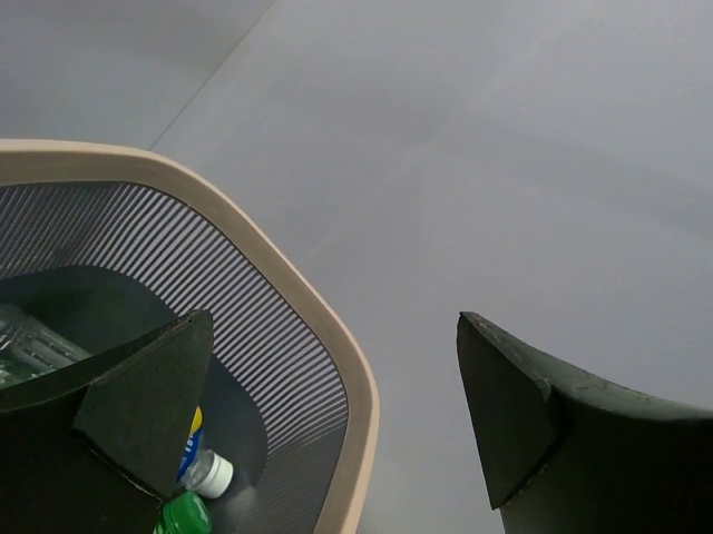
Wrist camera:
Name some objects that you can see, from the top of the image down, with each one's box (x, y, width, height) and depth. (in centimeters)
beige plastic basket: [0, 140, 379, 394]; 32.4 cm
bottle with white cap: [177, 407, 57, 91]; 31.7 cm
clear plastic bottle: [180, 447, 54, 51]; 31.8 cm

